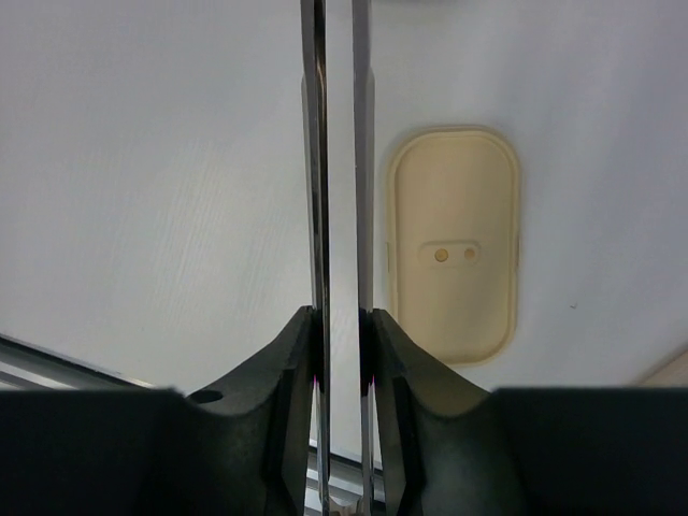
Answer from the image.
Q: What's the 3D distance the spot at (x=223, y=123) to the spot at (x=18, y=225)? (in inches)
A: about 7.5 in
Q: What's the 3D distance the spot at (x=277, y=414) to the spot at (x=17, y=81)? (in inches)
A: about 14.9 in
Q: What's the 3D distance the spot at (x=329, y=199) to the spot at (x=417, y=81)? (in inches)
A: about 4.2 in
